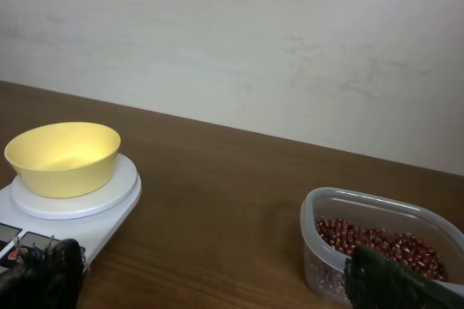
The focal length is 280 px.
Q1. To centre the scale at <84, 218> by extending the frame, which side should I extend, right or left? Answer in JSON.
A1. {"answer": "left"}

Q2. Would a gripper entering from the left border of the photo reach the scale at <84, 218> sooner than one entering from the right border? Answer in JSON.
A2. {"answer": "yes"}

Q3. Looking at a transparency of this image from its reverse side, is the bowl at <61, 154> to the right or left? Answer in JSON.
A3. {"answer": "right"}

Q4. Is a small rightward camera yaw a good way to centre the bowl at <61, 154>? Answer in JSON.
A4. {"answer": "no"}

